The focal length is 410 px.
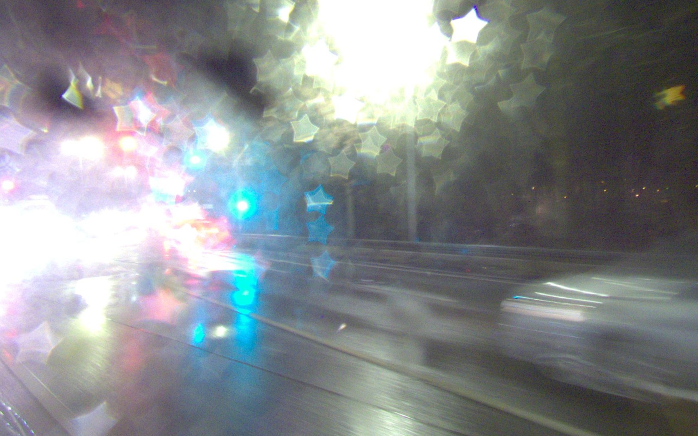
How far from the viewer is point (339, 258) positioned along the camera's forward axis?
1600cm

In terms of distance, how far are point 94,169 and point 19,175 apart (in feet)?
101

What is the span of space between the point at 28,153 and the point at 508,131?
3884cm

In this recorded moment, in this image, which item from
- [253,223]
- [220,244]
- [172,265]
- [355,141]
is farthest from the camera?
[253,223]

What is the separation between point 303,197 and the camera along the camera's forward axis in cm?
4638

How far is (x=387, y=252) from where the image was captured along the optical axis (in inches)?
577

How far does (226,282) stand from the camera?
1053 centimetres

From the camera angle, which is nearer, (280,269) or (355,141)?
(280,269)

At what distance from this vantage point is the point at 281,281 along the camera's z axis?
10.6m

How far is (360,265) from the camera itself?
583 inches

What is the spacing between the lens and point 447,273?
1182 cm

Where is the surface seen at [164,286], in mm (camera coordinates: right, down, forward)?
(-4498, 1633, 9863)

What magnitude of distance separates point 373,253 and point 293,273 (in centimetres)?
422

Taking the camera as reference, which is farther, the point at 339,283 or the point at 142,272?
the point at 142,272

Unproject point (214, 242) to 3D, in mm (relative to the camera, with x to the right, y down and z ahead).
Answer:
(-8195, 1478, 24588)

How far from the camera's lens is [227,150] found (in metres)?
26.1

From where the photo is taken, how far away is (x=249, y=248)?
23.5m

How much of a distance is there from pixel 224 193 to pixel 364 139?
3346 centimetres

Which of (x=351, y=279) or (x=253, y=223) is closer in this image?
(x=351, y=279)

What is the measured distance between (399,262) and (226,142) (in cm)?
1893

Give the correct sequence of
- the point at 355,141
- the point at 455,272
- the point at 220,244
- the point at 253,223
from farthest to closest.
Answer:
the point at 253,223
the point at 220,244
the point at 355,141
the point at 455,272

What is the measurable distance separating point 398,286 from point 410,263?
4.04 meters

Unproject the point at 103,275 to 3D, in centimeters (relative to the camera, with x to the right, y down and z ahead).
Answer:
(-736, 167, 1204)
